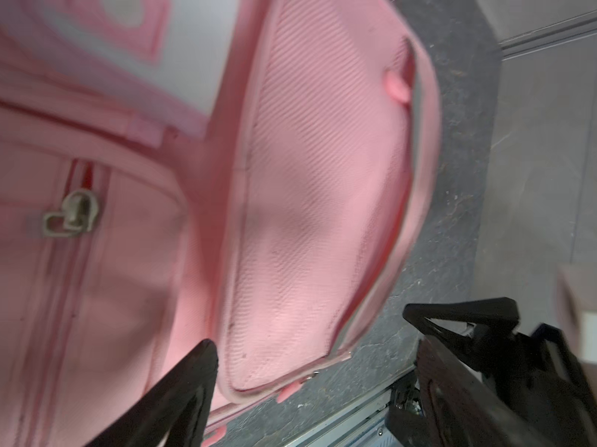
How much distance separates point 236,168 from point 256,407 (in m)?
0.265

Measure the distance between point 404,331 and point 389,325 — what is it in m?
0.058

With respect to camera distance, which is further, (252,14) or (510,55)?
(510,55)

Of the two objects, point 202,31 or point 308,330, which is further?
point 308,330

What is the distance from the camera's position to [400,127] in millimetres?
159

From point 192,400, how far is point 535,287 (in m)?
0.834

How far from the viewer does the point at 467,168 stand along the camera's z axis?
1.798ft

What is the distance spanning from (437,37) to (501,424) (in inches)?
20.61

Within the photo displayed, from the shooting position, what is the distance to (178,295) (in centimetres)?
11.7

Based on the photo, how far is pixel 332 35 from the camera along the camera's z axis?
119 millimetres

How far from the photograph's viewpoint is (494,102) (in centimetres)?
61.1

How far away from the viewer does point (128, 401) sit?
0.354ft

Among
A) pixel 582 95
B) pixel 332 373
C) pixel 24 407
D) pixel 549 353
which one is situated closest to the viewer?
pixel 24 407

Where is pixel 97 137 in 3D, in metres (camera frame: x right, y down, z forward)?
(-0.067, -0.027, 0.089)

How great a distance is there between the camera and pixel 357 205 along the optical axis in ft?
0.497

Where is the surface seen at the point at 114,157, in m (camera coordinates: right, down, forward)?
(-0.063, -0.022, 0.091)

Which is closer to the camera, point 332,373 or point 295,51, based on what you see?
point 295,51

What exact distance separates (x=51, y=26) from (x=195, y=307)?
10.5cm

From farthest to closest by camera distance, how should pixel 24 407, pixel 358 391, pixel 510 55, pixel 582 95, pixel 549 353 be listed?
pixel 510 55, pixel 582 95, pixel 358 391, pixel 549 353, pixel 24 407

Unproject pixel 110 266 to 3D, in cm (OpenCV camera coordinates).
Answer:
(-6.7, 1.4, 9.6)

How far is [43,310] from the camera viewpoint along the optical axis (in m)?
0.089

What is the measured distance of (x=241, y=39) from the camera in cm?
10.2

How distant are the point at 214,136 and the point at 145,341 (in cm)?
8.4
